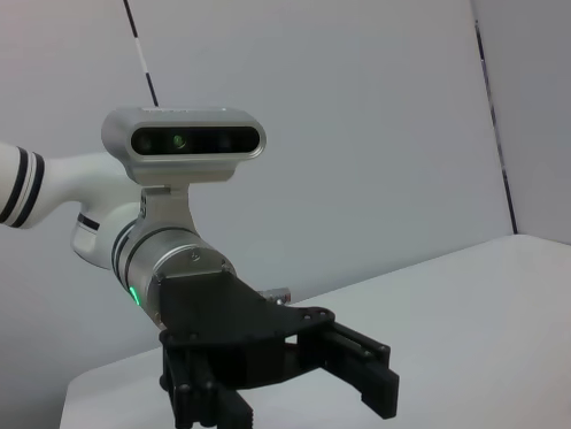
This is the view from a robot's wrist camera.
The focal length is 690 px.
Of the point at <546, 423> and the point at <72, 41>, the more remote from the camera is the point at <72, 41>.
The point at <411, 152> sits 0.909 metres from the camera.
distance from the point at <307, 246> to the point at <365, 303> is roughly 0.127 metres
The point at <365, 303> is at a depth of 0.832 metres.
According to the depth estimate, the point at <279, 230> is 0.911 metres from the camera.
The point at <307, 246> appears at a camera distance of 0.920 metres.
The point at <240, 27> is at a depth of 0.836 metres.
